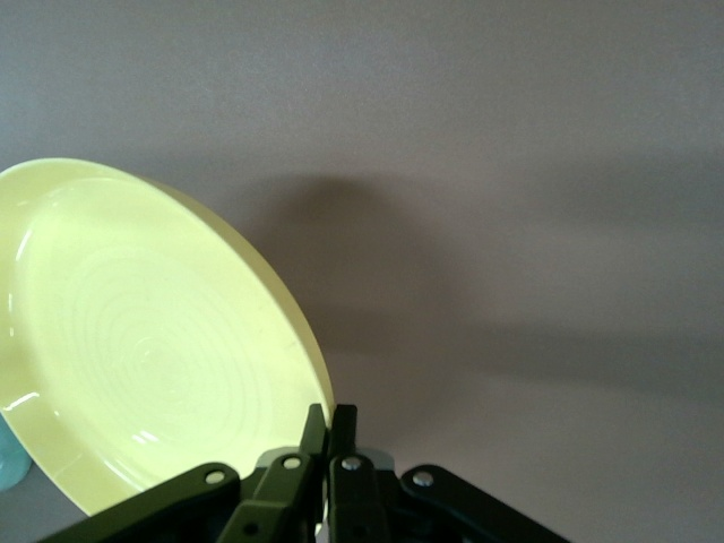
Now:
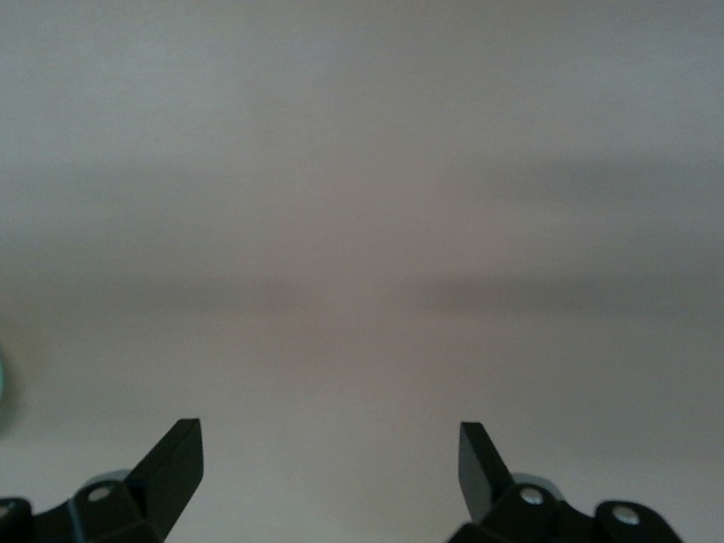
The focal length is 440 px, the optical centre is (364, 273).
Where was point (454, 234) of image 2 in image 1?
[608, 368]
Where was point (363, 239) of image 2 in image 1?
[466, 358]
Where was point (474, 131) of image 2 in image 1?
[663, 220]
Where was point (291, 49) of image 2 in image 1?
[381, 89]
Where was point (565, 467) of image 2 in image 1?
out of view
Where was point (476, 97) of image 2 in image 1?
[674, 168]
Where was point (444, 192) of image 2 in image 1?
[599, 307]
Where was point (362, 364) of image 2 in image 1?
hidden
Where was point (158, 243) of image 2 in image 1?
hidden
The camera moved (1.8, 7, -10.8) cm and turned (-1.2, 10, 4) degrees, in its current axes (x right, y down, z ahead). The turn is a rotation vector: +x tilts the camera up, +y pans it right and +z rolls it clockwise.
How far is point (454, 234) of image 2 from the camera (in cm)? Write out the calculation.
Same point in image 1: (608, 368)
Lens distortion: small
Corrected for the turn = (608, 368) rotated by (1.2, -10, -4) degrees = (520, 338)
Shift in y = 338 - 234 = 104 px
Pixels from centre = 338 - 273 = 65 px
Depth = (focal length · move down - pixels from centre · move ahead) / shift = (440 · 7 - 65 · (-10.8)) / 104 = (3080 - (-702)) / 104 = 3782 / 104 = 36.4 cm
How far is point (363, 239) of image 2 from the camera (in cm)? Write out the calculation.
Same point in image 1: (466, 358)
Lens distortion: small
Corrected for the turn = (466, 358) rotated by (1.2, -10, -4) degrees = (392, 342)
Shift in y = 342 - 239 = 103 px
Pixels from centre = 342 - 273 = 69 px
Depth = (focal length · move down - pixels from centre · move ahead) / shift = (440 · 7 - 69 · (-10.8)) / 103 = (3080 - (-745.2)) / 103 = 3825.2 / 103 = 37.1 cm
